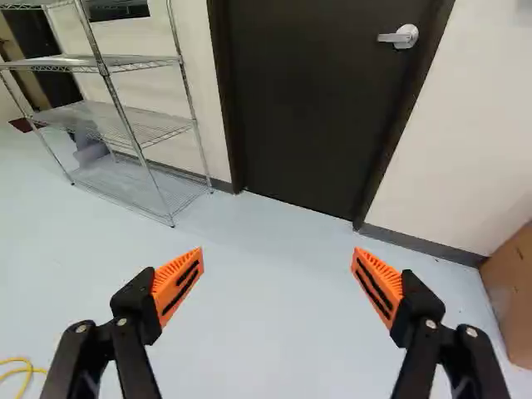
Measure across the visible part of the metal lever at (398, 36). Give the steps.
Actual size ≈ 15.0 cm
Edge pixels: (377, 36), (418, 36)
Size in pixels = 418 − 377 = 41 px
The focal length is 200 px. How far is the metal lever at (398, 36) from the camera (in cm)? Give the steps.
Depth = focal length × actual size ÷ size in pixels = 200 × 15.0 ÷ 41 = 73.2 cm
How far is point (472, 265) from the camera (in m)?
1.107
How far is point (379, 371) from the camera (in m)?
0.759
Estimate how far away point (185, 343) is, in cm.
82.3
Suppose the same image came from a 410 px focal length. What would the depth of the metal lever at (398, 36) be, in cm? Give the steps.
Depth = focal length × actual size ÷ size in pixels = 410 × 15.0 ÷ 41 = 150.0 cm
